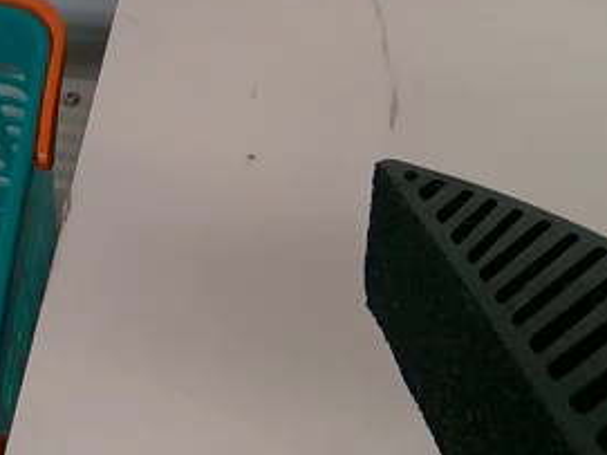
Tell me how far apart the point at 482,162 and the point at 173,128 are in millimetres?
135

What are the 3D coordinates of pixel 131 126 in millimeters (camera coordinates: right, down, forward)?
(-78, -46, 391)

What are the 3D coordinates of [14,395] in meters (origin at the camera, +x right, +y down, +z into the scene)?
(-0.120, 0.071, 0.354)

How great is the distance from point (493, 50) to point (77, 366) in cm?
23.9

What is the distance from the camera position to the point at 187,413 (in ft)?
1.091

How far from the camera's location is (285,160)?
0.389 m

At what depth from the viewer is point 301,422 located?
335 millimetres

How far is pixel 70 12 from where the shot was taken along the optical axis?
0.647 metres

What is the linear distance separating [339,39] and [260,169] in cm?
8.2

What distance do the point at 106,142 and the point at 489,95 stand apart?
174 millimetres

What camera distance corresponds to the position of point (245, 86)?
0.405 metres

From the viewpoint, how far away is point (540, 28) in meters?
0.431

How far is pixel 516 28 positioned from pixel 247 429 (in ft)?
0.753

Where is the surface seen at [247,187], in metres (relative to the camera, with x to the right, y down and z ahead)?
(-0.025, -0.018, 0.382)

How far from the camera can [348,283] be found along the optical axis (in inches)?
14.39

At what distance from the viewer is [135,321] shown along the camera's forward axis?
348mm

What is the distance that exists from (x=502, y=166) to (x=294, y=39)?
0.111m

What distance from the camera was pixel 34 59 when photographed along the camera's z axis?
0.435 metres
